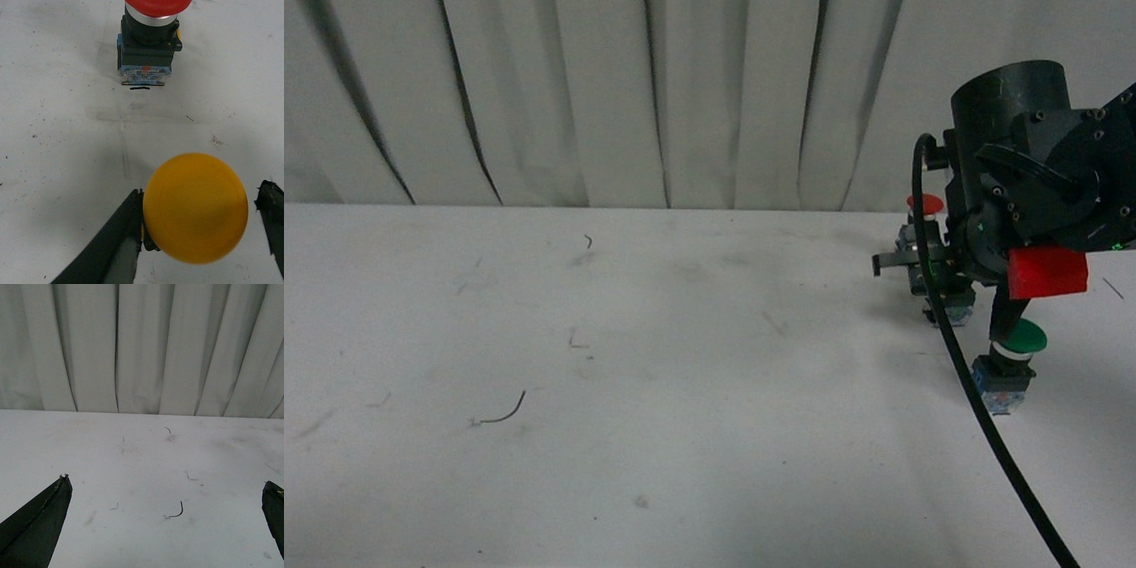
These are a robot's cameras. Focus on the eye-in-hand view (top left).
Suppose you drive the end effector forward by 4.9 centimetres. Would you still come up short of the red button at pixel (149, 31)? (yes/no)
yes

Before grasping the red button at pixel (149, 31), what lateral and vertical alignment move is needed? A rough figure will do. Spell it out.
left: two centimetres, up: five centimetres

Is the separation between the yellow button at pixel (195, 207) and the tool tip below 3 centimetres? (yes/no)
yes

